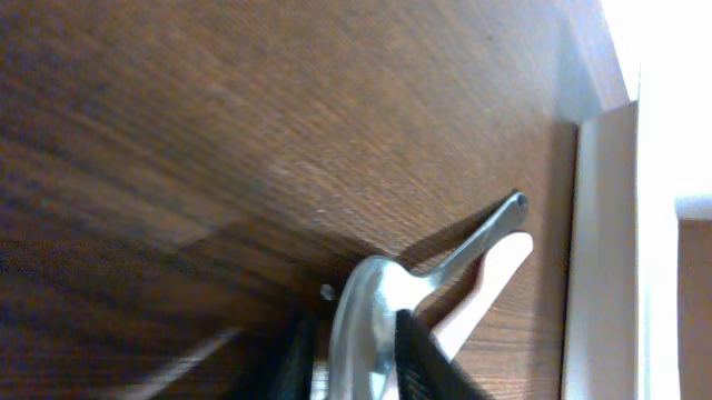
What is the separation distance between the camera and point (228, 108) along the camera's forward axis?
3.34 inches

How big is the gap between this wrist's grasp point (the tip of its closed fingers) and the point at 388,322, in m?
0.013

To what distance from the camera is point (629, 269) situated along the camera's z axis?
9.72 inches

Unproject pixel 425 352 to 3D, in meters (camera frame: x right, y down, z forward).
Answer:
(0.013, 0.029, 0.068)

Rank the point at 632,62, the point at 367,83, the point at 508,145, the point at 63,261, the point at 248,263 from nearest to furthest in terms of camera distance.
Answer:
1. the point at 63,261
2. the point at 248,263
3. the point at 367,83
4. the point at 508,145
5. the point at 632,62

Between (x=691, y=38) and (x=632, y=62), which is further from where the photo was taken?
(x=632, y=62)

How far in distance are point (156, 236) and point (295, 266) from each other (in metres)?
0.036

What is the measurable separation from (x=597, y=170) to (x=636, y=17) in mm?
310

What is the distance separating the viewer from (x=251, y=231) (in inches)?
3.48

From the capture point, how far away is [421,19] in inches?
5.70

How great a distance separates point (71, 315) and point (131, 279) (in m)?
0.010

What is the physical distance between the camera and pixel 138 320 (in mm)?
70

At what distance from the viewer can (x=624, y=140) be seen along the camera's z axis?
0.913 ft

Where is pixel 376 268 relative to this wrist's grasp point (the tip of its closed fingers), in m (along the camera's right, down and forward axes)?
(0.007, -0.014, 0.013)

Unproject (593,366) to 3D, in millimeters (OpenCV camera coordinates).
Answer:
(166, 116, 251)

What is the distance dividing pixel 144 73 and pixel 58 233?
34mm

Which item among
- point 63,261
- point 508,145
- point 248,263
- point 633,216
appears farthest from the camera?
point 633,216

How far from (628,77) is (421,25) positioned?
57.6cm

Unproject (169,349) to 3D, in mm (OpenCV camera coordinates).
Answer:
(-39, 31, 74)

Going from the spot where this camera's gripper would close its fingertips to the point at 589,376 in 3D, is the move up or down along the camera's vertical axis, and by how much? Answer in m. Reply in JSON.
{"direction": "down", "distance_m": 0.090}

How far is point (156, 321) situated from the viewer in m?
0.072

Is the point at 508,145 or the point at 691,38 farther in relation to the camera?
the point at 691,38

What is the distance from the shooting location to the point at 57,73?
0.062m

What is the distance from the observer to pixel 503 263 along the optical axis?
18.8cm

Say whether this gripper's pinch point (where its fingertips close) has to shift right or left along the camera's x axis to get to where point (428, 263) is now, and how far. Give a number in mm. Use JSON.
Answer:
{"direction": "right", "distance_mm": 29}
